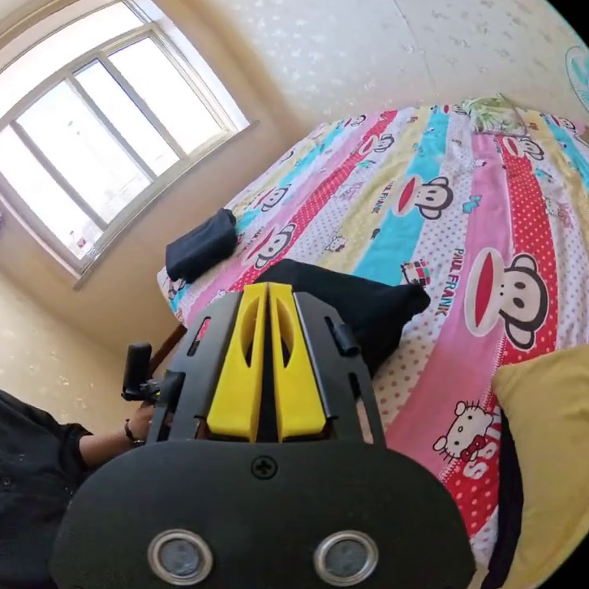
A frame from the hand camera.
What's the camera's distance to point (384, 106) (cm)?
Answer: I'd say 111.6 centimetres.
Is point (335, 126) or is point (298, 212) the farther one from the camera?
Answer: It would be point (335, 126).
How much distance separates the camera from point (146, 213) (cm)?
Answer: The camera is 129.5 centimetres from point (146, 213).
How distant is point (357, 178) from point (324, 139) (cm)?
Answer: approx 70.9 centimetres
